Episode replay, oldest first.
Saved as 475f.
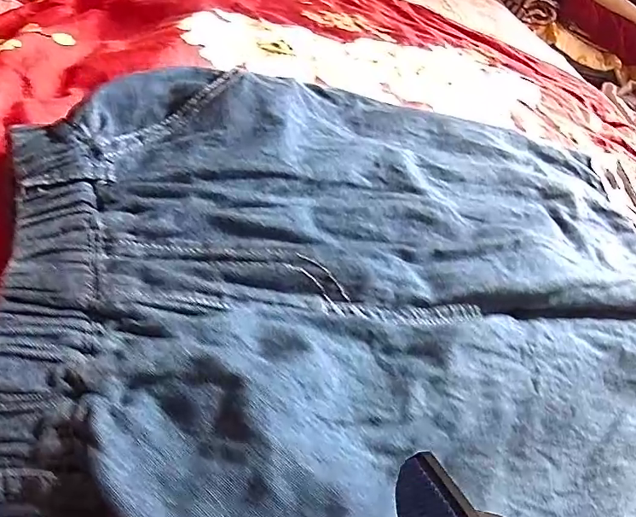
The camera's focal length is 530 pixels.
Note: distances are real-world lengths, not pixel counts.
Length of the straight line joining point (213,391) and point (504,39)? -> 36.9 in
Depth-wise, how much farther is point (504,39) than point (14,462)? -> 29.7 in
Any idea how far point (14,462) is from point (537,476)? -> 7.5 in
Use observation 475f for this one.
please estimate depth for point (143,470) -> 4.9 in
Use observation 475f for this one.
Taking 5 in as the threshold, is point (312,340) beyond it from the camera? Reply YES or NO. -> YES
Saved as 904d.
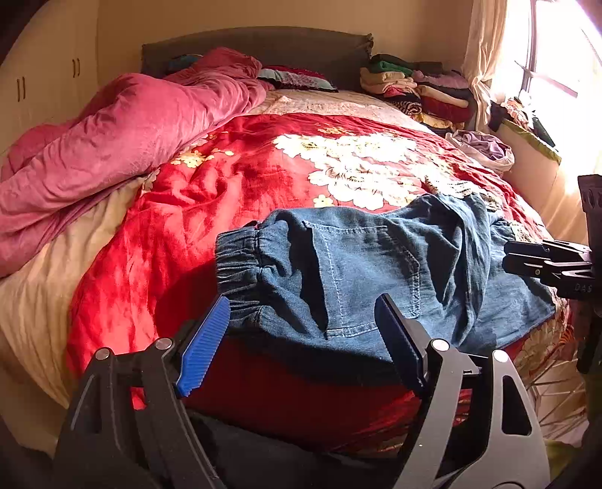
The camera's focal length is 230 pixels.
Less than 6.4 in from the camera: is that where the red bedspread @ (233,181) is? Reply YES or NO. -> NO
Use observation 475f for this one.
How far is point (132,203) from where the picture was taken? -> 7.9 in
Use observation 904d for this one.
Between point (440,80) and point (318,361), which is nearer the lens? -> point (318,361)
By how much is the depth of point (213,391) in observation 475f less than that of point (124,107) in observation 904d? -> 4.8 in
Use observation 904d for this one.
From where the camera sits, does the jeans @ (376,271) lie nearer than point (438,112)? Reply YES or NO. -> YES
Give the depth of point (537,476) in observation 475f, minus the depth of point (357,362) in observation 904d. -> 1.7 in
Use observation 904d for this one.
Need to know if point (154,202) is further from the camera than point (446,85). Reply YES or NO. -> NO
